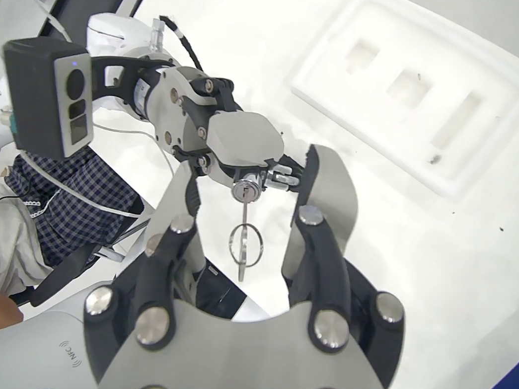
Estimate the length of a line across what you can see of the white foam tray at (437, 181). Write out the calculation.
Actual size ≈ 23.6 cm
Edges: (373, 148), (458, 26)
Apparent size = √((458 - 373)² + (148 - 26)²) = 149 px
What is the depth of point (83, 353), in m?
0.286
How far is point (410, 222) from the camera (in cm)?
38.0
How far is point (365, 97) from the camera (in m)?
0.379
